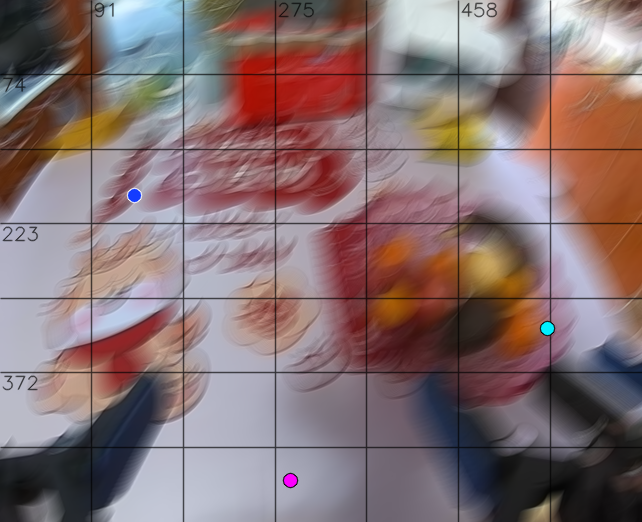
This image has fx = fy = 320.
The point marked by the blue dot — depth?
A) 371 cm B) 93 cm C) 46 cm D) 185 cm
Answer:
C
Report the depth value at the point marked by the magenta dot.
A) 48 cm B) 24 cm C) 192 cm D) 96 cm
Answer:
B
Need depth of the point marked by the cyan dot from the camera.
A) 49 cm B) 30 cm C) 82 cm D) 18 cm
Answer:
B
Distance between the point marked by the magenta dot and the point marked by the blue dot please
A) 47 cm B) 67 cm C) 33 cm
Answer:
A
